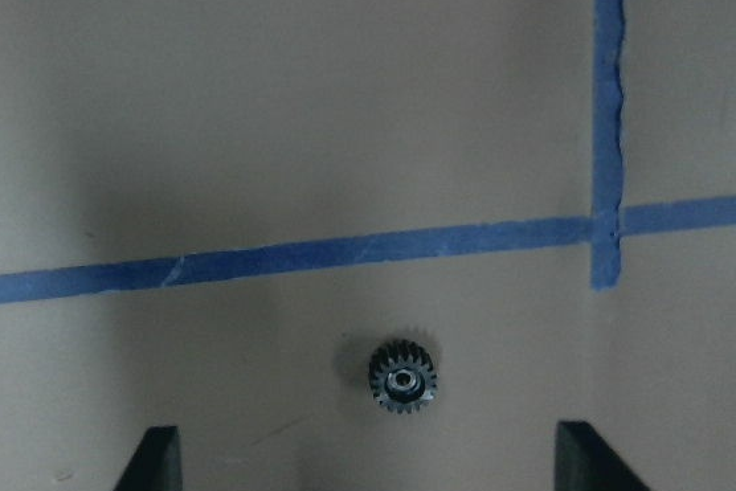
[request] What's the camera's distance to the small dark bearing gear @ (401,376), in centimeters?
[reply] 20.6
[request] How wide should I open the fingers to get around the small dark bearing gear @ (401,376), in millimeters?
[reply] 22
